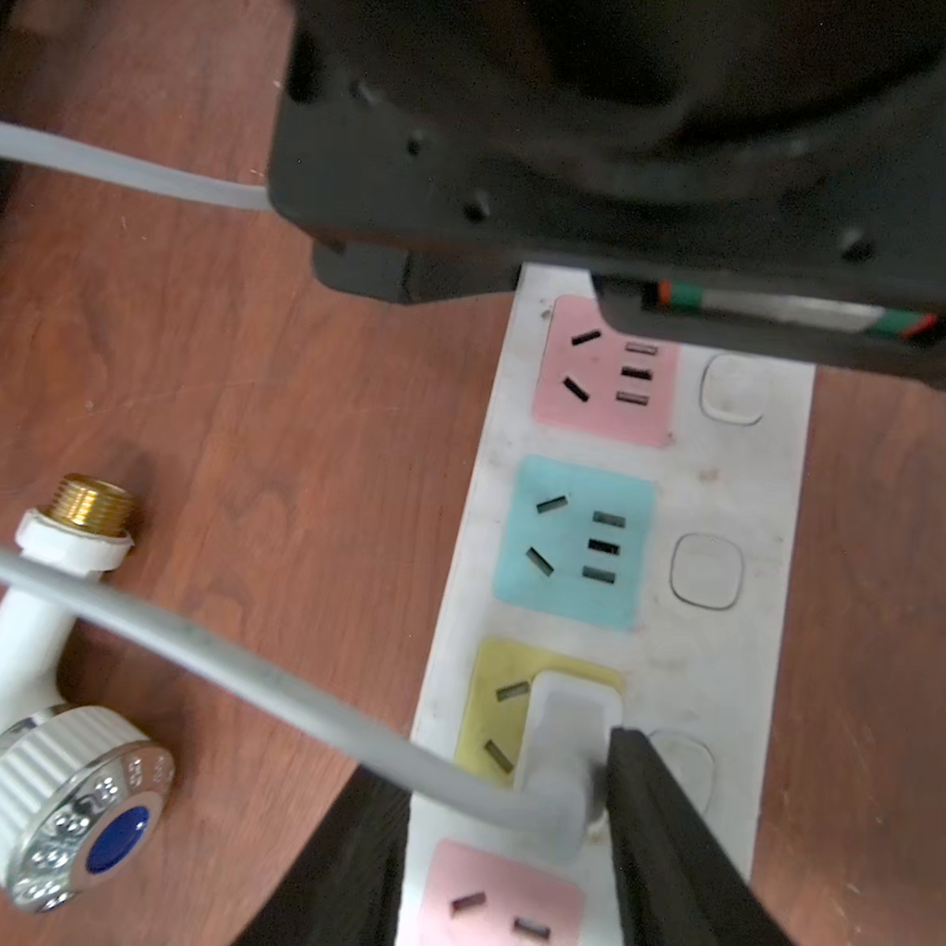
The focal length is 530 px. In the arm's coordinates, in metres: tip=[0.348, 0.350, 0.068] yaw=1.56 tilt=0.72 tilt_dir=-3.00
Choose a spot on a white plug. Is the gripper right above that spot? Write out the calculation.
White plug: pixel (573, 722)
Spot straight below the gripper: (532, 757)
Error right in the image ≈ 0.008 m
Error up in the image ≈ 0.006 m
Image right, in the arm's axes = (cos(yaw), sin(yaw)) = (cos(1.56), sin(1.56)) = (0.011, 1.000)
Image up, in the arm's axes = (-sin(yaw), cos(yaw)) = (-1.000, 0.011)
Move = error right · image right + error up · image up = 0.008 · (0.011, 1.000) + 0.006 · (-1.000, 0.011) = (-0.006, 0.008) m
New position = tip + move = (0.348, 0.350) + (-0.006, 0.008) = (0.342, 0.358) m
Length of the move = √((-0.006)² + 0.008²) = 0.010 m
Lined up (within 0.02 m)? 0.010 < 0.02, so yes
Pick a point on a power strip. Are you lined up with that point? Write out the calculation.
Power strip: pixel (724, 493)
Spot straight below the gripper: (532, 757)
Error right in the image ≈ 0.043 m
Error up in the image ≈ 0.051 m
Image right, in the arm's axes = (cos(yaw), sin(yaw)) = (cos(1.56), sin(1.56)) = (0.011, 1.000)
Image up, in the arm's axes = (-sin(yaw), cos(yaw)) = (-1.000, 0.011)
Move = error right · image right + error up · image up = 0.043 · (0.011, 1.000) + 0.051 · (-1.000, 0.011) = (-0.051, 0.044) m
New position = tip + move = (0.348, 0.350) + (-0.051, 0.044) = (0.297, 0.394) m
Length of the move = √((-0.051)² + 0.044²) = 0.067 m
Lined up (within 0.02 m)? 0.067 ≥ 0.02, so no
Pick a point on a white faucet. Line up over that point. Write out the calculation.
White faucet: pixel (20, 696)
Spot straight below the gripper: (532, 757)
Error right in the image ≈ -0.146 m
Error up in the image ≈ 0.003 m
Image right, in the arm's axes = (cos(yaw), sin(yaw)) = (cos(1.56), sin(1.56)) = (0.011, 1.000)
Image up, in the arm's axes = (-sin(yaw), cos(yaw)) = (-1.000, 0.011)
Move = error right · image right + error up · image up = -0.146 · (0.011, 1.000) + 0.003 · (-1.000, 0.011) = (-0.005, -0.146) m
New position = tip + move = (0.348, 0.350) + (-0.005, -0.146) = (0.343, 0.204) m
Length of the move = √((-0.005)² + (-0.146)²) = 0.146 m
Lined up already (within 0.02 m)? 0.146 ≥ 0.02, so no
